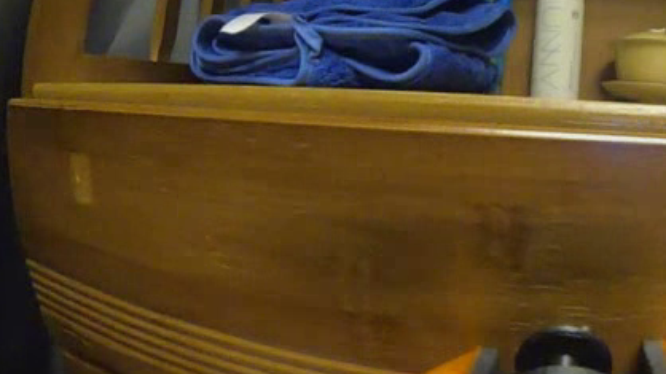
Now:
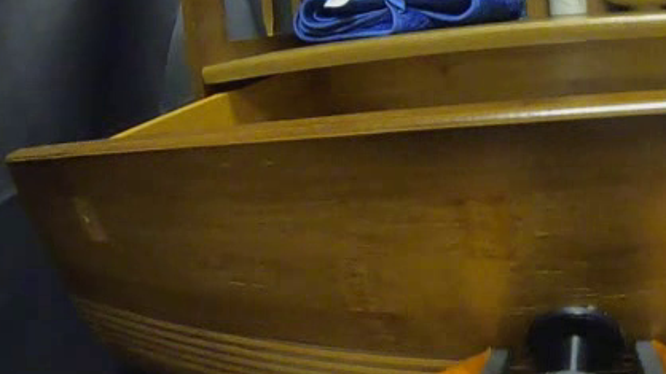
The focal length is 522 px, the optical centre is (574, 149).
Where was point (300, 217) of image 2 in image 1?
moved
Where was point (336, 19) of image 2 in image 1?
[236, 54]
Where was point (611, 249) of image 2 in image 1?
moved
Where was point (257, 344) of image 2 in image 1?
moved
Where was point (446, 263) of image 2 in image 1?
moved
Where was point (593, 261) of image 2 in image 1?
moved
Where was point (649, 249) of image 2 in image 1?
moved
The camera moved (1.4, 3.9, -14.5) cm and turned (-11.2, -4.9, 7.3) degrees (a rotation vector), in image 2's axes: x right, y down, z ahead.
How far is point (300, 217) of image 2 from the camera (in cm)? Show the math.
Match in image 1: it moved, so can't triangulate
Depth: about 13.9 cm
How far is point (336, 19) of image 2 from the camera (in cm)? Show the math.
Match in image 1: (236, 54)
Lens distortion: too large to triangulate
Depth: about 39.6 cm
